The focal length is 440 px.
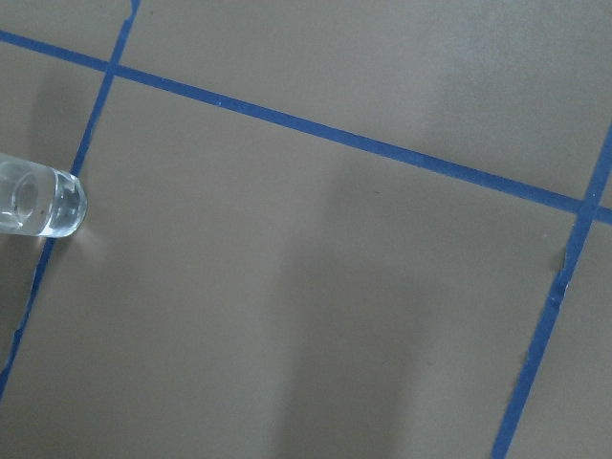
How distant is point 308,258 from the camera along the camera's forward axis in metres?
0.34

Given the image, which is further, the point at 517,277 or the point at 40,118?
the point at 40,118

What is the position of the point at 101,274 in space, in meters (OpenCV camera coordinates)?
(-0.179, 0.041, 0.384)

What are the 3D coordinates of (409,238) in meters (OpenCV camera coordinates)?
(0.076, 0.008, 0.328)

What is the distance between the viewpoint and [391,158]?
13.16 inches

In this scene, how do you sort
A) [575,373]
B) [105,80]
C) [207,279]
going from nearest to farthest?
[575,373] < [207,279] < [105,80]

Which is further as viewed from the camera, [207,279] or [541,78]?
[207,279]

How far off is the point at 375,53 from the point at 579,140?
15.9 cm

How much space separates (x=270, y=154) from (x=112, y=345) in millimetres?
211

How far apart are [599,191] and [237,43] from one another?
0.971 ft

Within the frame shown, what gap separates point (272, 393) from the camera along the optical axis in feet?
1.13

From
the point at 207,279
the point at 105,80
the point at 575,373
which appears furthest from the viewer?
the point at 105,80

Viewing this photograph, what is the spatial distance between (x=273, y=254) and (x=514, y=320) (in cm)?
18.1

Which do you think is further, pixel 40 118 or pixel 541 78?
pixel 40 118

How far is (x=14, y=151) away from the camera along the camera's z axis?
0.41 meters

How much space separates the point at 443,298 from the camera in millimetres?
320

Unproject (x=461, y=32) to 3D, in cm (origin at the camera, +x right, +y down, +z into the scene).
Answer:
(11.5, -14.5, 32.9)

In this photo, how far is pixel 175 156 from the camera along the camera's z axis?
376 millimetres

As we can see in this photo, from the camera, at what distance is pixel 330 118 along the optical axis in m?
0.35

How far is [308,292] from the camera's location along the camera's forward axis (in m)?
0.34

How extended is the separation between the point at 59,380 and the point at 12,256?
122 mm

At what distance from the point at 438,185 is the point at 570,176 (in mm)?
88

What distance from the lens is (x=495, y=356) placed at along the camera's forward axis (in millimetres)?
309
